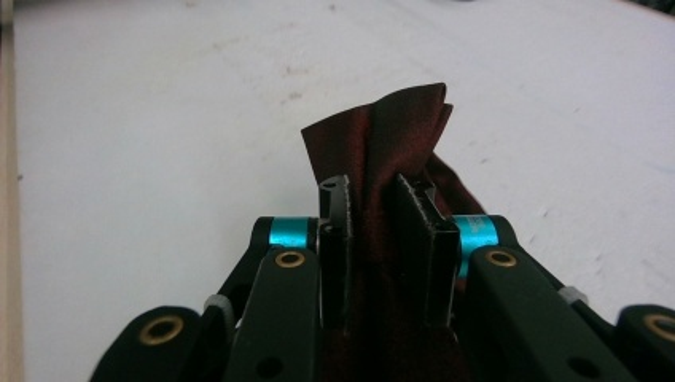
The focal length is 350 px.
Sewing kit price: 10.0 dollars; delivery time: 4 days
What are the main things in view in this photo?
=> Dark red cloth, black gripper, white surface
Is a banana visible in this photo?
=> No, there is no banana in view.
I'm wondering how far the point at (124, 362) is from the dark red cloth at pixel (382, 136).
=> 9.9 cm
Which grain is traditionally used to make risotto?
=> Rice
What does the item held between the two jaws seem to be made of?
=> Fabric
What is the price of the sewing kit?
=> 10.0 dollars
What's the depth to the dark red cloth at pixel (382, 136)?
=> 12.4 cm
